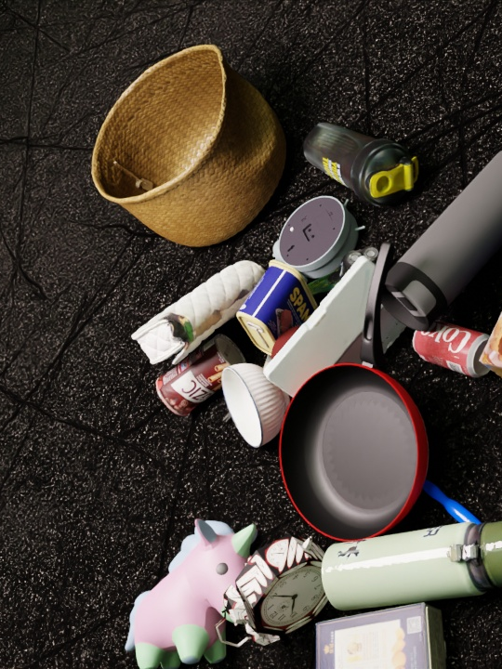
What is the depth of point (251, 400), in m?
1.142
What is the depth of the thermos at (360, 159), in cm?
127.7
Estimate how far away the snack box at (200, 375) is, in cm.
127.9
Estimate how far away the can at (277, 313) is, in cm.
119.4
